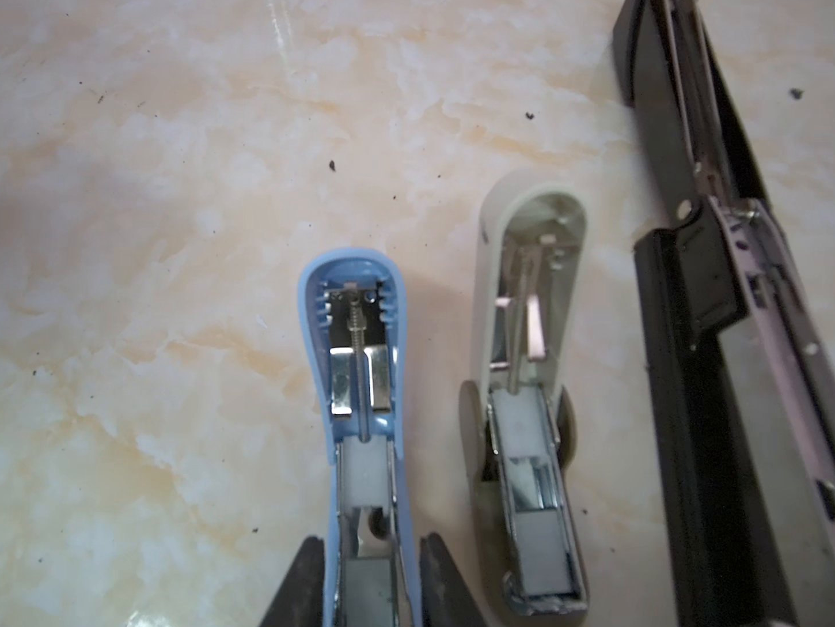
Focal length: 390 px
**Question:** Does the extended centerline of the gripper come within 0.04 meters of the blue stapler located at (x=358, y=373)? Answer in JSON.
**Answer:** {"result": true}

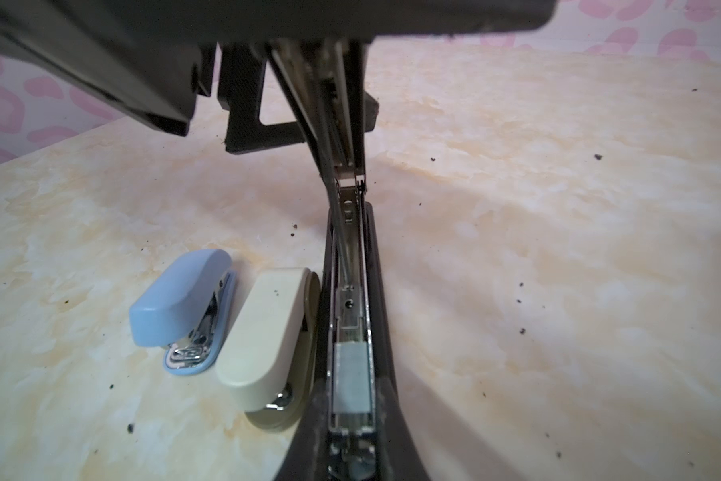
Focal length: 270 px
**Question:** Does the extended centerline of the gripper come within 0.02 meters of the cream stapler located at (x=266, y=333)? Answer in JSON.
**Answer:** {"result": false}

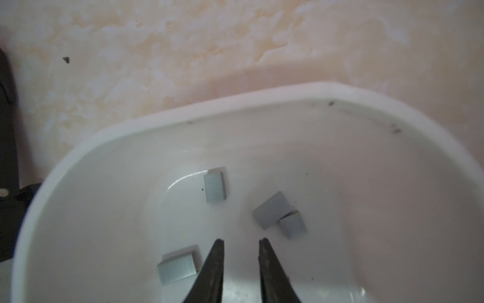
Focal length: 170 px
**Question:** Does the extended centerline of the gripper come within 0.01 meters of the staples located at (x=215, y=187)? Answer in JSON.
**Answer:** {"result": false}

